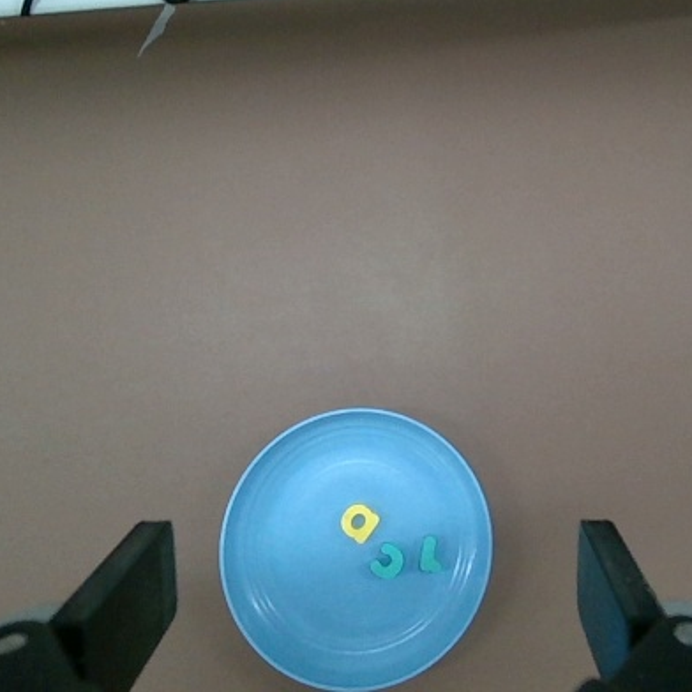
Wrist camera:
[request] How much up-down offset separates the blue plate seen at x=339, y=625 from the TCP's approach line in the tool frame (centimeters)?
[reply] 22.4 down
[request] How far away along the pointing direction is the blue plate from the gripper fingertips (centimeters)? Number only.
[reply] 31.8
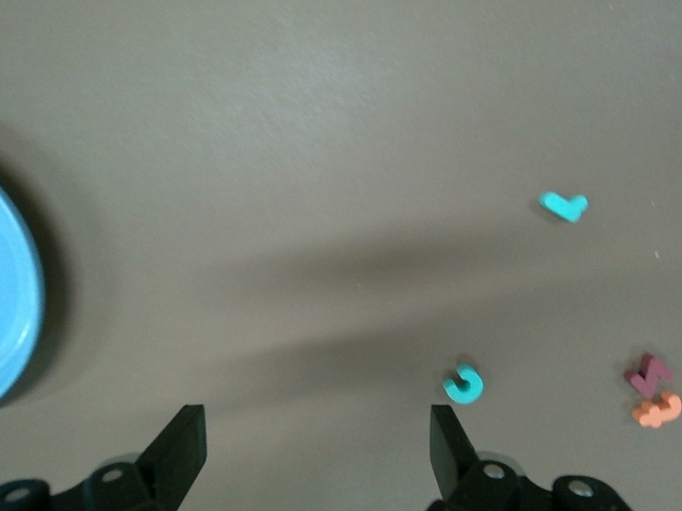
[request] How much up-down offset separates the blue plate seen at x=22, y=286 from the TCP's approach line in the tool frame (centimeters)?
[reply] 3.8 up
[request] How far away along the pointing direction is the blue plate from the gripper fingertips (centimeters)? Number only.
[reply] 8.8
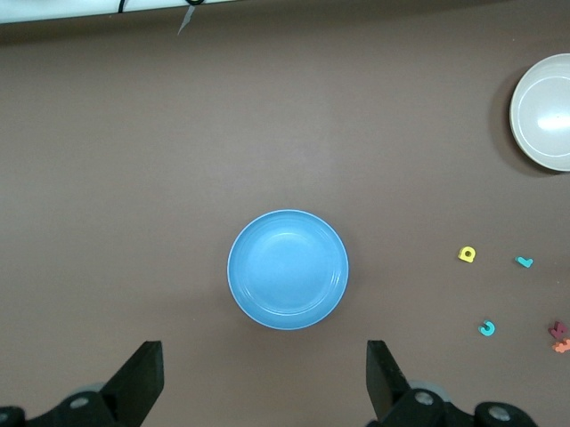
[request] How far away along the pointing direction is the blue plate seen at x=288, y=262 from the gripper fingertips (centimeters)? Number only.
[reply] 41.3
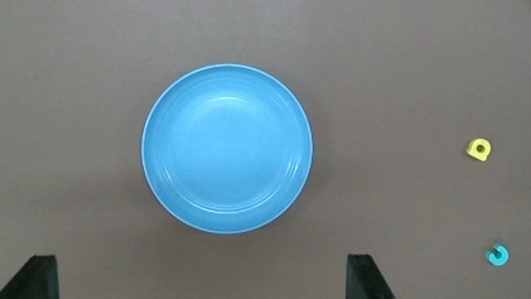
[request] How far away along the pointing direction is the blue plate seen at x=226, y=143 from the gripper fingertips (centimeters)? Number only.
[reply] 41.5
